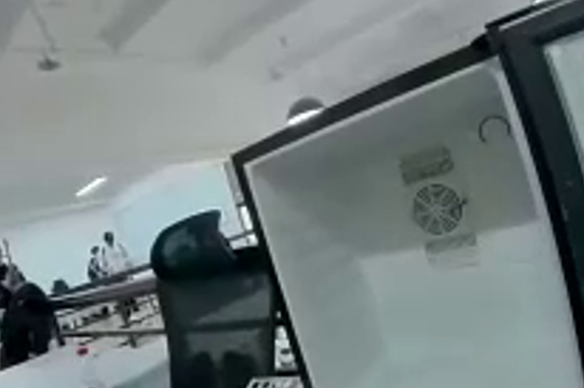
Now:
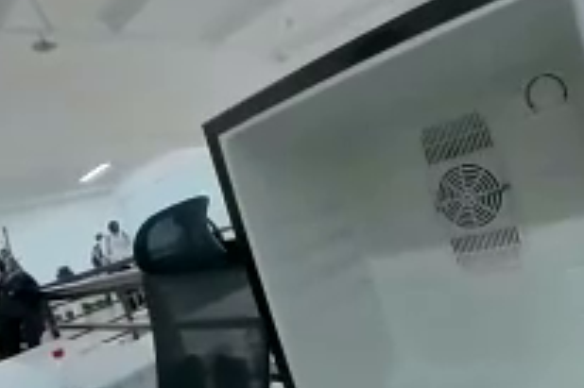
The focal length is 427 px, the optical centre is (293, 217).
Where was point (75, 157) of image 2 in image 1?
[73, 171]
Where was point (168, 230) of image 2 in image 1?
[182, 241]
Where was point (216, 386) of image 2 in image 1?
[225, 382]
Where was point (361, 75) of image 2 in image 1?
[353, 124]
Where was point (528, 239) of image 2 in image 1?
[483, 242]
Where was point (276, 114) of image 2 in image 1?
[290, 150]
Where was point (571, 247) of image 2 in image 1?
[516, 248]
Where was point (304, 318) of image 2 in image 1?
[310, 305]
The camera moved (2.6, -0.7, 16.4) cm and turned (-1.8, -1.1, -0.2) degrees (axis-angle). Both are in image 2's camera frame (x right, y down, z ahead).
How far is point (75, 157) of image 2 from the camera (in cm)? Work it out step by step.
Same point in image 1: (73, 171)
Lens distortion: too large to triangulate
Depth ~ 432.4 cm
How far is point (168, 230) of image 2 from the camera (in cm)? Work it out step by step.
Same point in image 1: (182, 241)
Lens distortion: small
Corrected for the turn = (182, 241) rotated by (1.8, 1.1, 0.2) degrees = (191, 227)
Disparity in x = 191 - 168 = 23 px
Pixels from centre = 191 - 293 = -102 px
Depth = (focal length * move right - pixels from centre * move ahead) / disparity = (427 * 2.6 - (-102) * 16.4) / 23 = (1110.2 - (-1672.8)) / 23 = 2783 / 23 = 121.0 cm
